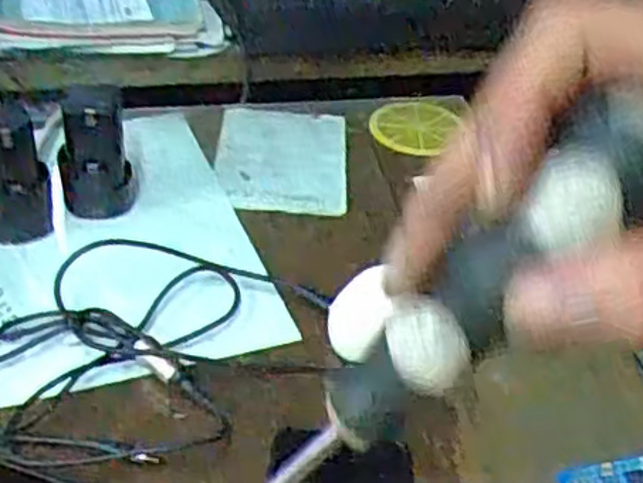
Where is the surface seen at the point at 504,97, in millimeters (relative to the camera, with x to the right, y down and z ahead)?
(172, -136, 847)

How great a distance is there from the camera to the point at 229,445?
493 millimetres

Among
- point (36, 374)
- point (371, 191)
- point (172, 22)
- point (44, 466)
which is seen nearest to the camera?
point (44, 466)

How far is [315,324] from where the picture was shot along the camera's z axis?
570 millimetres

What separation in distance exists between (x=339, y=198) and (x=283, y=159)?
0.062 m

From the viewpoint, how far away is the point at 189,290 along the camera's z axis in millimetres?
604

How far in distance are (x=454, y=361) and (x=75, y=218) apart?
1.575 ft

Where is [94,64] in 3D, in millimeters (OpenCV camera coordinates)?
(-203, -158, 801)

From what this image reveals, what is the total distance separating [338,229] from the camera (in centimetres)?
68.1

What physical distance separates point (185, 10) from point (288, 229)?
269mm

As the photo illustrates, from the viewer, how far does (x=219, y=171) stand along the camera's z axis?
72.0 centimetres

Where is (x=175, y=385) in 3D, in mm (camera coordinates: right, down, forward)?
(-85, 83, 519)

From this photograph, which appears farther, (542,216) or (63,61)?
(63,61)

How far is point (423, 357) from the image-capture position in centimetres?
22.3

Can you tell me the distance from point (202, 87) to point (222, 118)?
45mm

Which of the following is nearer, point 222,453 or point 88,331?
point 222,453

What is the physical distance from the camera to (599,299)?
7.85 inches

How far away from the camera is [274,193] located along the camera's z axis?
693 millimetres

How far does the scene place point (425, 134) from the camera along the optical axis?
76.6 cm

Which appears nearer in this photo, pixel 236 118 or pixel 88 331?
pixel 88 331

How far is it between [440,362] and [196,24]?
0.644 m

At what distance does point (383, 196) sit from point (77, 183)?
0.242 meters

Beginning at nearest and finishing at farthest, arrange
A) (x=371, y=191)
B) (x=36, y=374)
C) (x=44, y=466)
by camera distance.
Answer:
(x=44, y=466)
(x=36, y=374)
(x=371, y=191)
